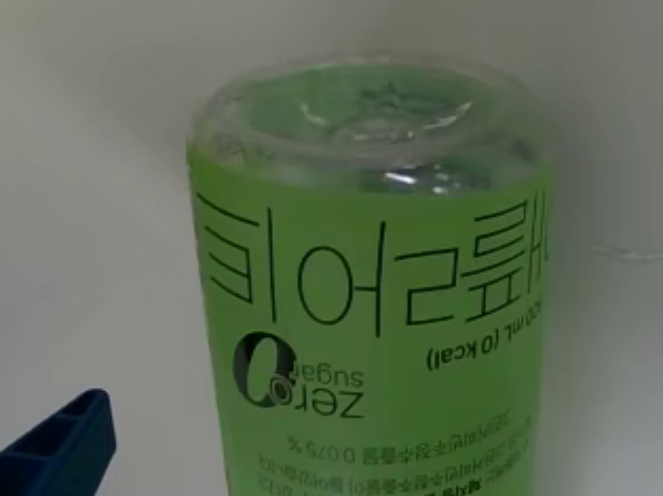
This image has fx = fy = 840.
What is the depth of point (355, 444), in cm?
13.4
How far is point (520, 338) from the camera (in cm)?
14.0
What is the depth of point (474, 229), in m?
0.124
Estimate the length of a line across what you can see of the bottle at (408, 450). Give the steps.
Real size: about 5.7 cm
Endpoints: (222, 450), (533, 450)
Size in pixels = 533 - 222 = 311 px
